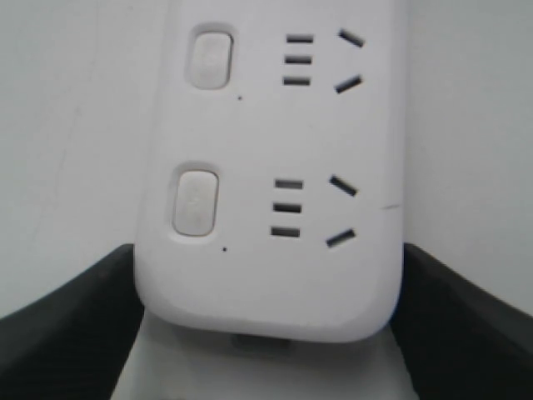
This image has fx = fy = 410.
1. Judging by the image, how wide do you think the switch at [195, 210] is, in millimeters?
Something like 11 millimeters.
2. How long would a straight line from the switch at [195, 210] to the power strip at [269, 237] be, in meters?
I'd say 0.021 meters.
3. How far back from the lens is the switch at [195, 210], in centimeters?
The switch at [195, 210] sits about 10.8 centimeters away.
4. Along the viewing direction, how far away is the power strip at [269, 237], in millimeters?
Roughly 104 millimeters.
